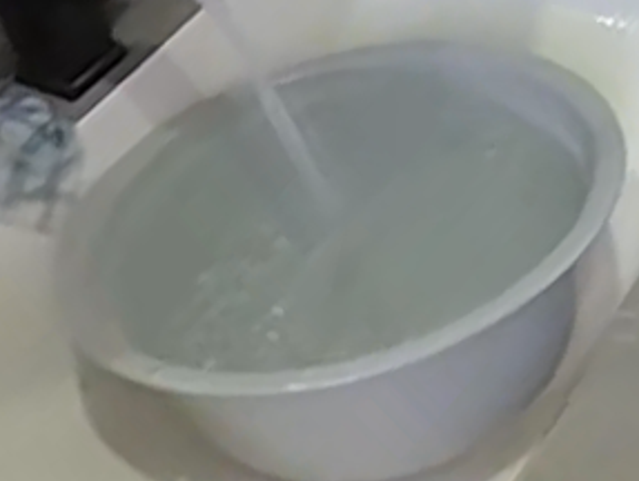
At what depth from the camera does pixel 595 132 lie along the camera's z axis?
66.8cm

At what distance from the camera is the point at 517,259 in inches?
26.73

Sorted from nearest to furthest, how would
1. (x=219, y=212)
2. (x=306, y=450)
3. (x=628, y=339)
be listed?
(x=628, y=339), (x=306, y=450), (x=219, y=212)

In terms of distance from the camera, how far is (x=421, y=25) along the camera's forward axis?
879mm

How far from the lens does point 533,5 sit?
0.842m

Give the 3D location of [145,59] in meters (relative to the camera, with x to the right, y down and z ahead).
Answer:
(-0.107, -0.112, 0.788)

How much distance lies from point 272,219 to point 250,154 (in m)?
0.040

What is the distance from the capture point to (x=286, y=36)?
90.5 cm

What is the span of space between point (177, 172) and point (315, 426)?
0.178m

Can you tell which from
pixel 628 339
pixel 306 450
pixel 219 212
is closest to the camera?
pixel 628 339

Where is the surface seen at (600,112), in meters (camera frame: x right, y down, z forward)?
(0.149, -0.068, 0.665)

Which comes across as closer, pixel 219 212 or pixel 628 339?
pixel 628 339

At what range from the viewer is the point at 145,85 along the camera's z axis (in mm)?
791

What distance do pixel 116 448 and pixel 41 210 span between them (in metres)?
0.142

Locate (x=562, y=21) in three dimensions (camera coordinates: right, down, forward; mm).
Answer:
(162, -146, 831)

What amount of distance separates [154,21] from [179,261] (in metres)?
0.178

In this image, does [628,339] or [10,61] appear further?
[10,61]

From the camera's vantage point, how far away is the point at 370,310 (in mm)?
703

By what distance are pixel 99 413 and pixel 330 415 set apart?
0.153m

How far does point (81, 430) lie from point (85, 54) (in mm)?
218

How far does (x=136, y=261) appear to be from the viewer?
29.33 inches

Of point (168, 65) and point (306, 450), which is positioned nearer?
point (306, 450)

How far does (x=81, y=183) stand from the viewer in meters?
0.754
